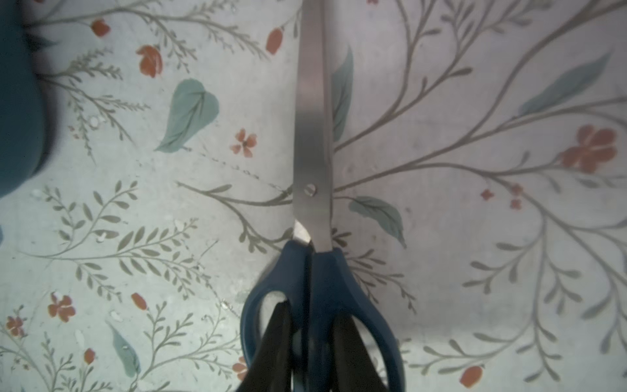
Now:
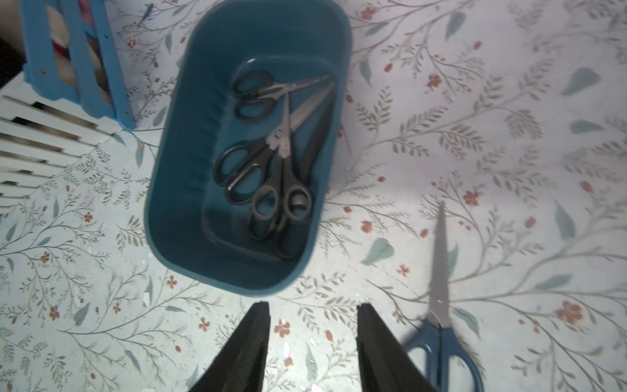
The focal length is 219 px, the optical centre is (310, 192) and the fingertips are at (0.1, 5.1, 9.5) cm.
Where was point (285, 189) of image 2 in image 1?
out of view
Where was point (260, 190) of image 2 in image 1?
out of view
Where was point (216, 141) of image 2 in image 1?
out of view
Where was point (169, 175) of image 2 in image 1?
out of view
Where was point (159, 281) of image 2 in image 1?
out of view
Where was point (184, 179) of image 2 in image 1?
out of view
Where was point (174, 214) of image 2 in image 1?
out of view
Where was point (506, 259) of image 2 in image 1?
[461, 60]
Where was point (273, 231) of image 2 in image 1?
out of view
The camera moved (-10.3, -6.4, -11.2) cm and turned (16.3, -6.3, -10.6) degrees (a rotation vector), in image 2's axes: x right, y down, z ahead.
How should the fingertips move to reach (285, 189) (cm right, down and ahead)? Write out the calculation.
Same point in image 1: out of view, so can't triangulate
Depth by eye: about 23.1 cm
Right of the camera = (x - centre x) * depth / focal length = (285 - 310) * 23.1 / 219 = -2.6 cm
Down from the camera = (y - centre y) * depth / focal length = (189 - 192) * 23.1 / 219 = -0.3 cm
From the fingertips = (right, down, depth) - fingertips = (-2.6, -0.3, 23.1) - (0.1, 5.1, 9.5) = (-2.7, -5.4, 13.6) cm
Is that point where the fingertips would close? no
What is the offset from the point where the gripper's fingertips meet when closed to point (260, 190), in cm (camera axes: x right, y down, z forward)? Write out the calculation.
Same point in image 1: out of view, so can't triangulate
Depth by eye: about 23.4 cm
Right of the camera = (x - centre x) * depth / focal length = (260 - 310) * 23.4 / 219 = -5.3 cm
Down from the camera = (y - centre y) * depth / focal length = (190 - 192) * 23.4 / 219 = -0.2 cm
From the fingertips = (right, down, depth) - fingertips = (-5.3, -0.2, 23.4) - (0.1, 5.1, 9.5) = (-5.4, -5.3, 13.9) cm
Is that point where the fingertips would close? no
